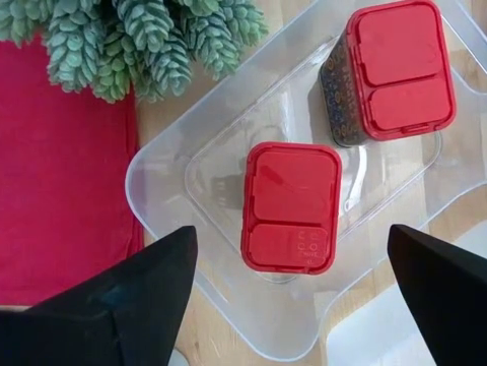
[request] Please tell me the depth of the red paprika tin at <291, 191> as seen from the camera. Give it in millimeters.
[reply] Approximately 165 mm.
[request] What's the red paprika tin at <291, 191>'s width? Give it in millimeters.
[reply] Probably around 48 mm.
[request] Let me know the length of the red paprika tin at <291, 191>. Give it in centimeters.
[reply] around 6.7 cm
